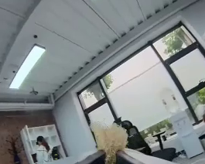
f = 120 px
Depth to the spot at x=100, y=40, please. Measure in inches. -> Along the camera's viewing axis, the spot at x=100, y=40 is 102.5 in out.
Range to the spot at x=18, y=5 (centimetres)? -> The spot at x=18, y=5 appears at a camera distance of 126.3 cm.
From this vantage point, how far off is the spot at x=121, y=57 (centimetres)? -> The range from the camera to the spot at x=121, y=57 is 290.4 cm.
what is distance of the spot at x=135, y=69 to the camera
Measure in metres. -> The camera is separated from the spot at x=135, y=69 by 2.870 m.
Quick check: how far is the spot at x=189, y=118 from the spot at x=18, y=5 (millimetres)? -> The spot at x=18, y=5 lies at a distance from the spot at x=189, y=118 of about 3506 mm.
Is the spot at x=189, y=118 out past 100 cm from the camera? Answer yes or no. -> Yes.
